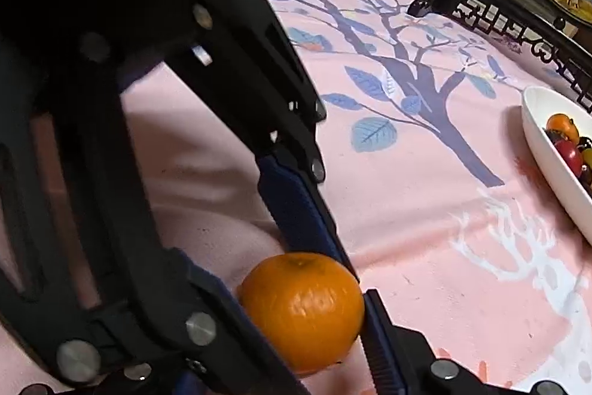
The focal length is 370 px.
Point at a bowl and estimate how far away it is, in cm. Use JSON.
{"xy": [542, 101], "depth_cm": 31.0}
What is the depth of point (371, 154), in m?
0.21
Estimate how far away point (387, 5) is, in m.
0.46
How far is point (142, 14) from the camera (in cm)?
6.7
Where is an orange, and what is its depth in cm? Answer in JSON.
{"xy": [305, 301], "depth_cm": 10.2}
